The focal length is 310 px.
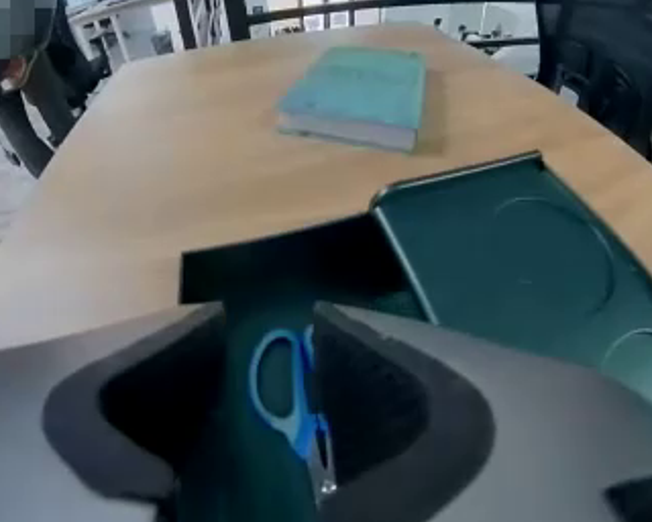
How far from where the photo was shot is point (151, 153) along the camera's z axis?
12.94 inches

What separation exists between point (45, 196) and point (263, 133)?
11.40 inches

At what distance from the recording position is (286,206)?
0.282 m

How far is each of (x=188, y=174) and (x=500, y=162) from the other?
29.5 centimetres

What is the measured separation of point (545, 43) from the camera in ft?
2.204

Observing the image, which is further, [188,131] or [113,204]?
[188,131]

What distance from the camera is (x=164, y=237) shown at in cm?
25.6

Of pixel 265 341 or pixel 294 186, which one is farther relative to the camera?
pixel 294 186

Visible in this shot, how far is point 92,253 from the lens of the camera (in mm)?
240

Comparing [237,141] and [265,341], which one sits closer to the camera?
[265,341]

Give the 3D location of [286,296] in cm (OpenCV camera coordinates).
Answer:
(-2.7, 2.5, 21.9)

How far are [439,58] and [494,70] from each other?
10.5cm

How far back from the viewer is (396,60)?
0.409m

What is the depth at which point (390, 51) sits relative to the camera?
16.86 inches

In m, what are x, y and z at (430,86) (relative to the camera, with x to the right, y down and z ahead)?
(0.173, -0.255, 0.421)

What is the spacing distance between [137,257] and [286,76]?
39.0 centimetres

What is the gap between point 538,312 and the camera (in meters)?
0.153
